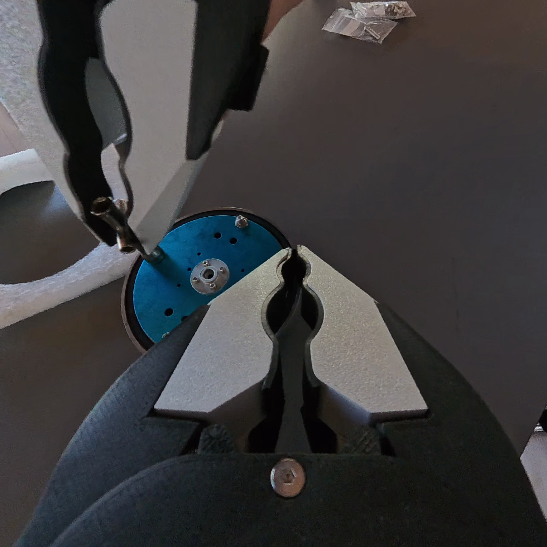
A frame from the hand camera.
[request] In this picture, how far from the camera is point (9, 389)? Reply in plain English.
[reply] 16.8 cm.
[request] In this picture, how far from the camera is point (22, 460)? Reply in plain English.
[reply] It's 15.1 cm away.
[request] Distance of point (460, 69) from the lens? Reply in plain English.
[reply] 24.5 cm or so.
[request] What is the depth value of point (34, 101)? Reply in plain English.
[reply] 10.0 cm from the camera.
[request] Looking at this photo, what's the depth of point (495, 241)? Reply in plain English.
[reply] Close to 16.9 cm.
[request] How much distance separates the camera from point (197, 22)? Reply in plain English.
[reply] That's 7.6 cm.
[request] What's the distance to point (457, 195) from the camera position? Reply in plain English.
[reply] Approximately 18.8 cm.
[request] dist point (457, 195) to point (495, 241)? Reply in plain English.
[reply] Best guess: 4.0 cm.
